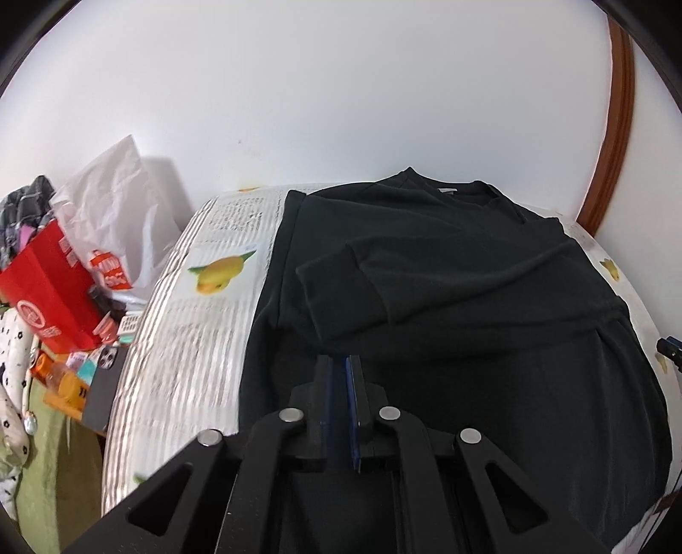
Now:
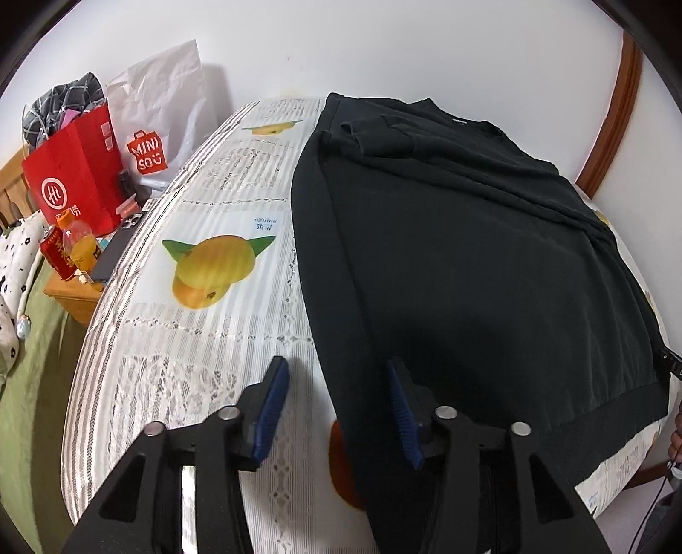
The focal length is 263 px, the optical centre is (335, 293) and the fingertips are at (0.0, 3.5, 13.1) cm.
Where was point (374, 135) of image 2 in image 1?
[334, 302]
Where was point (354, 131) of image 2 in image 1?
[308, 295]
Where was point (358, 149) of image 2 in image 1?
[314, 336]
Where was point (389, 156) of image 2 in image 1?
[357, 332]
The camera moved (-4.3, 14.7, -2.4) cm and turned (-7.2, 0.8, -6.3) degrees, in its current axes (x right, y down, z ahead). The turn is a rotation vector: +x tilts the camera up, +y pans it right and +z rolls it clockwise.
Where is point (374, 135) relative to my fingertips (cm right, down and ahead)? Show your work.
Same point in image 1: (334, 302)
Lens distortion: too large to triangulate
Estimated depth ≈ 23.0 cm
Right of the camera ≈ 3.9 cm
Down from the camera ≈ -16.1 cm
Offset = (right, down, depth) - fingertips = (3.9, -16.1, 23.0) - (0.0, 3.5, 13.1) = (3.9, -19.6, 9.9) cm
Is that point where the fingertips would close? no
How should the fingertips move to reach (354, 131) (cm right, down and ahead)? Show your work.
Same point in image 1: (308, 295)
Lens distortion: too large to triangulate
Estimated depth ≈ 23.8 cm
Right of the camera ≈ 1.9 cm
Down from the camera ≈ -17.2 cm
Offset = (right, down, depth) - fingertips = (1.9, -17.2, 23.8) - (0.0, 3.5, 13.1) = (1.9, -20.7, 10.7) cm
Is that point where the fingertips would close? no
